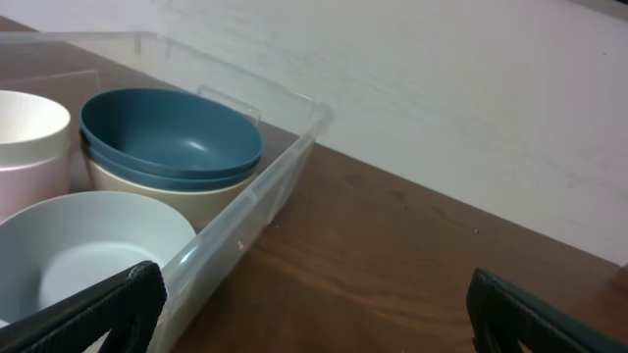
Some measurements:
<question>Relative to my gripper, is the pink cup @ (33, 182) on the left or the right?</question>
<answer>left</answer>
<question>What's the distance between the gripper's fingertips and the white bowl @ (199, 205)? In cm, please.</question>
<answer>21.1</answer>
<question>How far is it, along the gripper's heading, from the fingertips to the pink cup @ (33, 182)? In cm, please.</question>
<answer>12.4</answer>
